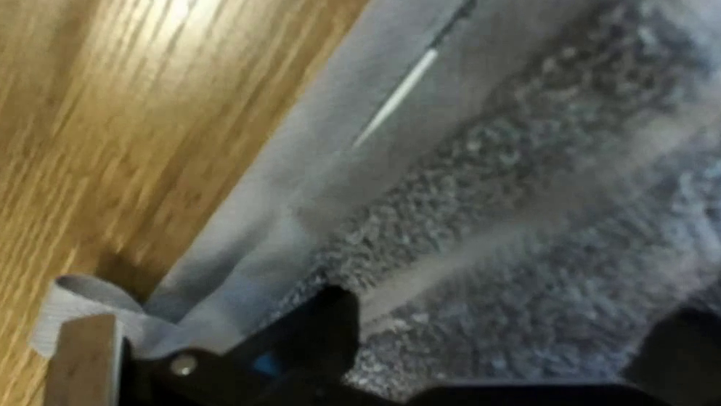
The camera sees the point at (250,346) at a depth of 0.11m.
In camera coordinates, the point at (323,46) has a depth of 0.11m.
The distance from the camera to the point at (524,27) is 0.11m.
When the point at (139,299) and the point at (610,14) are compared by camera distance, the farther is the point at (139,299).
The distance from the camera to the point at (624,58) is 0.10m.
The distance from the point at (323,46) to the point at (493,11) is 0.04m.
